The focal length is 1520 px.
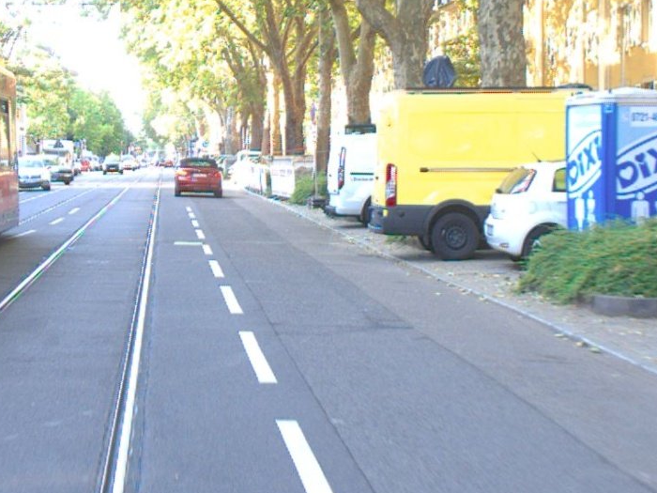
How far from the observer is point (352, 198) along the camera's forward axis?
3301 cm

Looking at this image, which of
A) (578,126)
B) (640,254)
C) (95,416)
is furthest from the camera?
(578,126)

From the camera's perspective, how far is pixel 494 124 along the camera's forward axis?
23.4 metres

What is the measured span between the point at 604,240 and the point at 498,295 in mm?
1540

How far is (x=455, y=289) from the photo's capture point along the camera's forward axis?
18629 mm

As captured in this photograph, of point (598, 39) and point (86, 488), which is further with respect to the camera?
point (598, 39)

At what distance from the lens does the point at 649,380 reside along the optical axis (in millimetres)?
11229

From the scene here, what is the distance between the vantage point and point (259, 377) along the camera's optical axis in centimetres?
1071

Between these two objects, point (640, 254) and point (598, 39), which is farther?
point (598, 39)

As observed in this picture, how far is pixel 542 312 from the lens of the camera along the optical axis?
1543cm

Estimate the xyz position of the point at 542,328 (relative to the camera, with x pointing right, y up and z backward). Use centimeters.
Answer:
(201, -72, -1458)

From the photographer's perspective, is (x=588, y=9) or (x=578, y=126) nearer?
(x=578, y=126)

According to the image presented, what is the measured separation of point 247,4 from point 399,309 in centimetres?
6007

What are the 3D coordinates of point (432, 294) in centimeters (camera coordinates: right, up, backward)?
(119, -52, -1780)

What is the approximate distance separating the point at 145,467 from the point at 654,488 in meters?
2.48

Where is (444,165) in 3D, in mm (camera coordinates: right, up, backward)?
(1758, 1187, -23374)

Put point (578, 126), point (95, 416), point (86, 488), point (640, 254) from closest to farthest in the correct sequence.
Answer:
point (86, 488)
point (95, 416)
point (640, 254)
point (578, 126)

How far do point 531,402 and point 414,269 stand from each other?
12.1 metres

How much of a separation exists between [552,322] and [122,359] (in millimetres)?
4788

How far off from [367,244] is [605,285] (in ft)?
40.6

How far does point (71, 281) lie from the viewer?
18665 mm

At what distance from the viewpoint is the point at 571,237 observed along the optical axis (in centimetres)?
1742

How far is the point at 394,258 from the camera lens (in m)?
24.0
